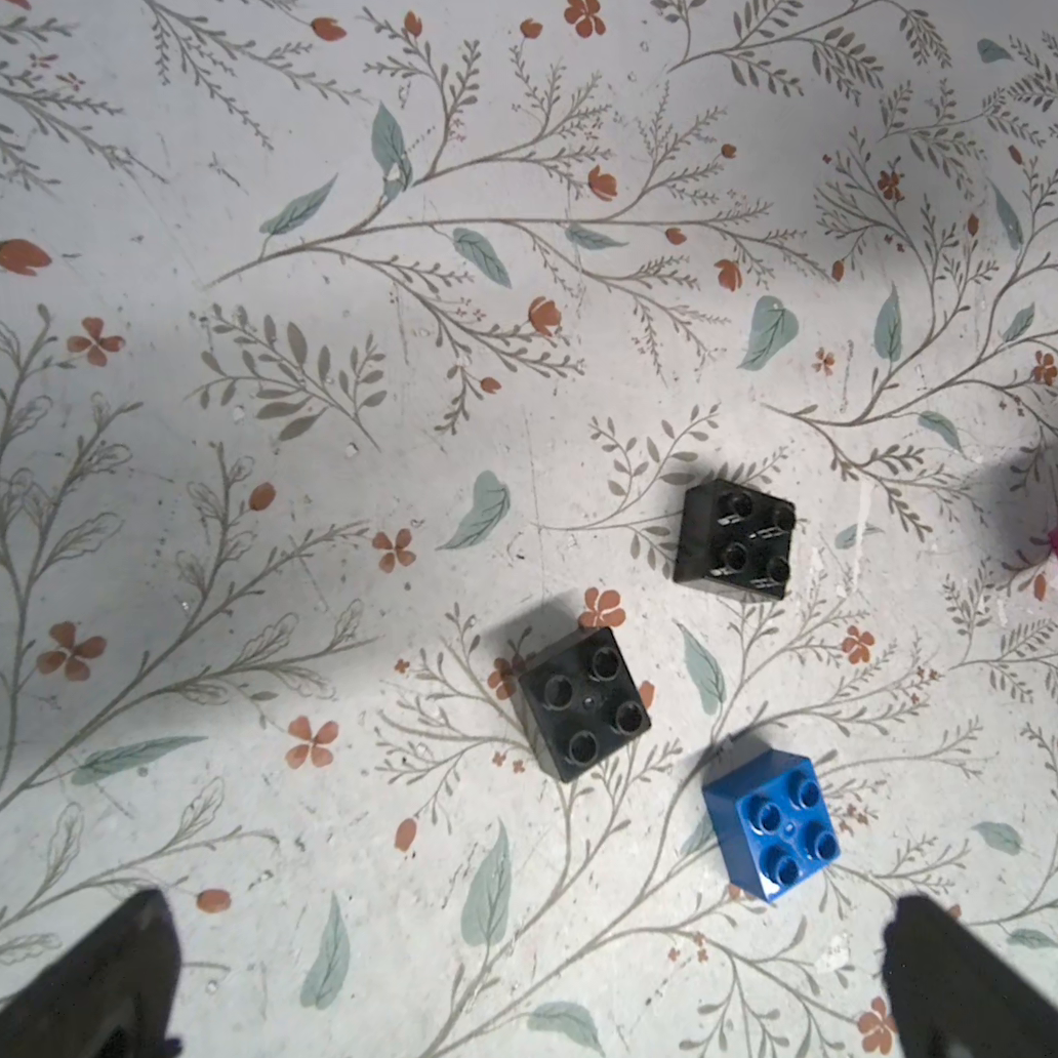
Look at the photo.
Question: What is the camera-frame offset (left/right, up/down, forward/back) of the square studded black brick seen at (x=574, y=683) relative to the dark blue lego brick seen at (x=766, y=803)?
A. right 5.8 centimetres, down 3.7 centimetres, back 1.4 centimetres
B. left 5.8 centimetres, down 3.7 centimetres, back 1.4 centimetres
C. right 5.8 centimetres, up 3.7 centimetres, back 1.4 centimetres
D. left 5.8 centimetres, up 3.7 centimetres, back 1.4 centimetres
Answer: D

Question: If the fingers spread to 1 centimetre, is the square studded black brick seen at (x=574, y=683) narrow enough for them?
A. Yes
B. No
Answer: B

